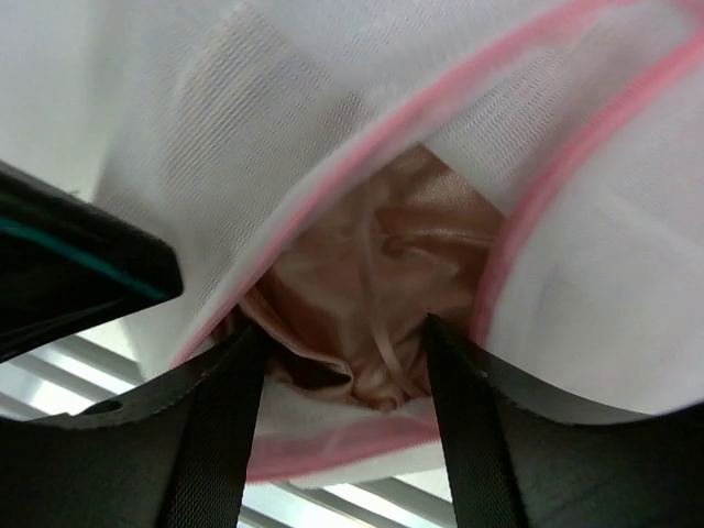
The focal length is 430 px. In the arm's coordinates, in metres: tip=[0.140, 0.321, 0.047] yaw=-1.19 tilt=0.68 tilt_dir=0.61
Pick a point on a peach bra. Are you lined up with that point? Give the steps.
Peach bra: at (380, 292)
Spot straight below the gripper: (344, 325)
Offset right in the image ≈ 0.013 m
Offset up in the image ≈ 0.013 m
Image right, in the arm's axes = (cos(yaw), sin(yaw)) = (cos(-1.19), sin(-1.19)) = (0.372, -0.928)
Image up, in the arm's axes = (-sin(yaw), cos(yaw)) = (0.928, 0.372)
Move = offset right * image right + offset up * image up = 0.013 * (0.372, -0.928) + 0.013 * (0.928, 0.372) = (0.017, -0.007) m
Target = tip + move = (0.140, 0.321) + (0.017, -0.007) = (0.157, 0.314) m
Length of the move = sqrt(0.017^2 + (-0.007)^2) = 0.018 m
Lined up (within 0.02 m)? 0.018 < 0.02, so yes
